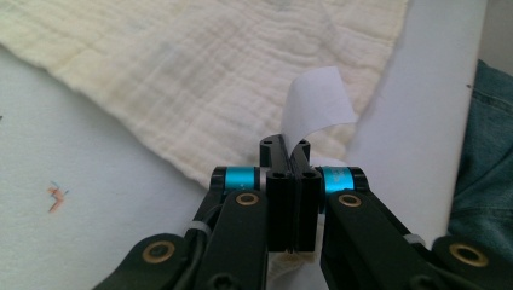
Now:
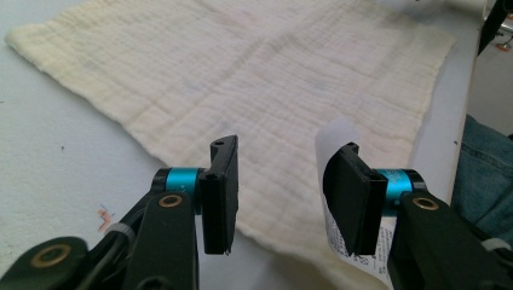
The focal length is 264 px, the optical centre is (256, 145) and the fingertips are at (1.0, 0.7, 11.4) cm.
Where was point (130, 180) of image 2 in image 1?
[85, 150]
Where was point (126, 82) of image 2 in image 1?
[54, 25]
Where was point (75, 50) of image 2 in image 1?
out of view
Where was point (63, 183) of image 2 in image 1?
[3, 159]
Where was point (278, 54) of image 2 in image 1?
out of view
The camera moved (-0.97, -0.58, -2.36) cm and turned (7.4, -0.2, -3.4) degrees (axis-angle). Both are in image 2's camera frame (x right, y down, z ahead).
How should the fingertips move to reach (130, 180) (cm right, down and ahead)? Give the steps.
Match in image 1: (85, 150)
Lens distortion: small
Corrected for the turn = (85, 150) rotated by (-7.4, 0.2, 3.4) degrees = (84, 174)
Parallax in x = 84 - 130 = -46 px
Pixels from centre = 84 - 256 = -172 px
Depth = (focal length * move right - pixels from centre * move ahead) / parallax = (264 * (-0.97) - (-172) * (-2.36)) / (-46) = (-256.08 - 405.92) / (-46) = -662 / (-46) = 14.4 cm
Right of the camera ≈ -7.0 cm
Down from the camera ≈ 2.0 cm
Offset = (right, down, depth) - fingertips = (-7.0, 2.0, 14.4) - (1.0, 0.7, 11.4) = (-8.0, 1.3, 3.0) cm
Would the fingertips close on that exact spot? no
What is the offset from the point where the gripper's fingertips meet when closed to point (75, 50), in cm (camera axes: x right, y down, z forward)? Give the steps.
Match in image 1: out of view, so can't triangulate
Depth ≈ 20.2 cm
Right of the camera ≈ -14.1 cm
Down from the camera ≈ -7.4 cm
Offset = (right, down, depth) - fingertips = (-14.1, -7.4, 20.2) - (1.0, 0.7, 11.4) = (-15.1, -8.1, 8.8) cm
Would the fingertips close on that exact spot? no
